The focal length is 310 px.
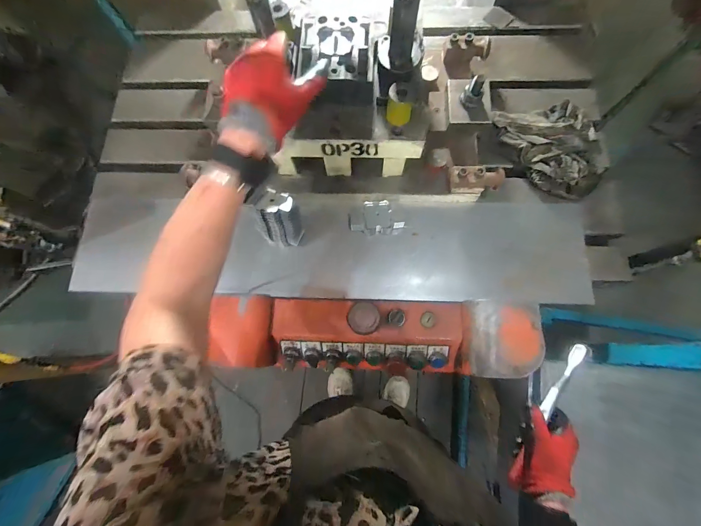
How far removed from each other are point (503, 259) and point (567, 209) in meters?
0.185

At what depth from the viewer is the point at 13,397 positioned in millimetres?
1061

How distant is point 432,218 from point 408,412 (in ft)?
3.392

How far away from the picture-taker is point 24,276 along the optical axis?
1557 millimetres

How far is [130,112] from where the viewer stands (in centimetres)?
69.9

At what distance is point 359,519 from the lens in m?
0.218

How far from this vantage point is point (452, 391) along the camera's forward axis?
1296mm

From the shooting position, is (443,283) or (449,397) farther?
(449,397)

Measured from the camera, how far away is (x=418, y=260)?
23.34 inches

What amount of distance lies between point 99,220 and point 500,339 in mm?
828

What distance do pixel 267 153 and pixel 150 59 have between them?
0.755m

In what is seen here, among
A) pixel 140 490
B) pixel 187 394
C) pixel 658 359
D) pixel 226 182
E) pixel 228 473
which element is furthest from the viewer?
pixel 658 359

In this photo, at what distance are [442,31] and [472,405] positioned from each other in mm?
1291

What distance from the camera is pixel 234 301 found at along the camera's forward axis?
545 millimetres

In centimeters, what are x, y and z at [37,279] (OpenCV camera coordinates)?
(-162.7, 8.8, 159.2)

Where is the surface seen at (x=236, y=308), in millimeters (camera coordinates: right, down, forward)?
(-204, 81, 545)

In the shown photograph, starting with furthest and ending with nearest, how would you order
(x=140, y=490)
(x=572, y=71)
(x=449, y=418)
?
1. (x=449, y=418)
2. (x=572, y=71)
3. (x=140, y=490)

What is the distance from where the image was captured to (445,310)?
57.2 centimetres

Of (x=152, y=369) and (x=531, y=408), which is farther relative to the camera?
(x=531, y=408)

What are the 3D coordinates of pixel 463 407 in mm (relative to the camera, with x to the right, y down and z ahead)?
(472, 605, 1279)

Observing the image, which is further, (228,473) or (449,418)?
(449,418)

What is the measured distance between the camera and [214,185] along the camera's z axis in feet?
1.072

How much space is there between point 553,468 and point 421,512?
1.004 feet
